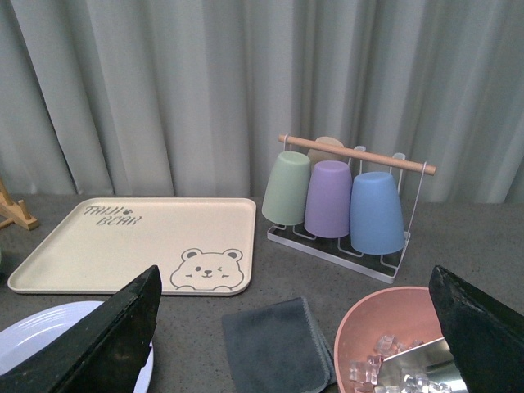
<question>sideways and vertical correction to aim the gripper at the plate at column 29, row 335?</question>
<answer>299 mm left / 278 mm down.</answer>
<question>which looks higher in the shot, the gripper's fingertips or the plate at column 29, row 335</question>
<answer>The gripper's fingertips.</answer>
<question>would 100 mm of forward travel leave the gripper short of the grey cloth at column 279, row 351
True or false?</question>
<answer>True.</answer>
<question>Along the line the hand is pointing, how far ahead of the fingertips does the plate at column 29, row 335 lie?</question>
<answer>188 mm.</answer>
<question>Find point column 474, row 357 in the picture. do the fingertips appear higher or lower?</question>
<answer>Higher.</answer>
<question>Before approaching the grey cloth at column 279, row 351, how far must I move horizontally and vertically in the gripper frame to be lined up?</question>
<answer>12 mm right / 287 mm down.</answer>
